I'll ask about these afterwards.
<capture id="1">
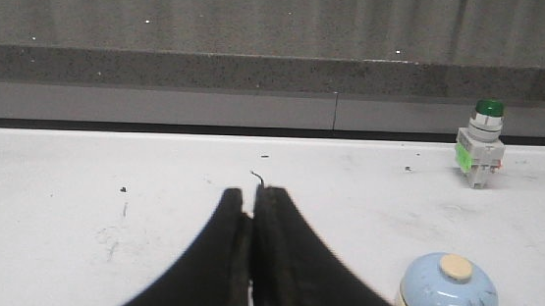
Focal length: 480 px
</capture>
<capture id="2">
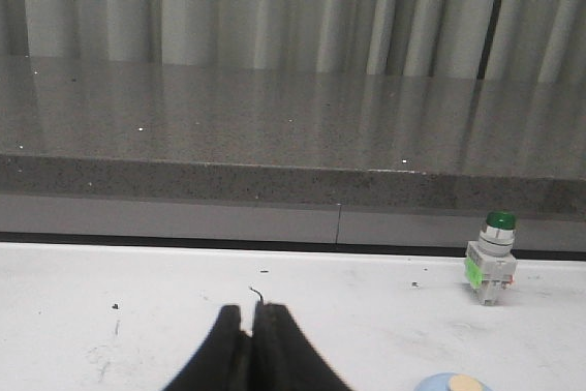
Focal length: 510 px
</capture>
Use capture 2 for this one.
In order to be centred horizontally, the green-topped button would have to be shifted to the left.
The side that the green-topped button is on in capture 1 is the right.
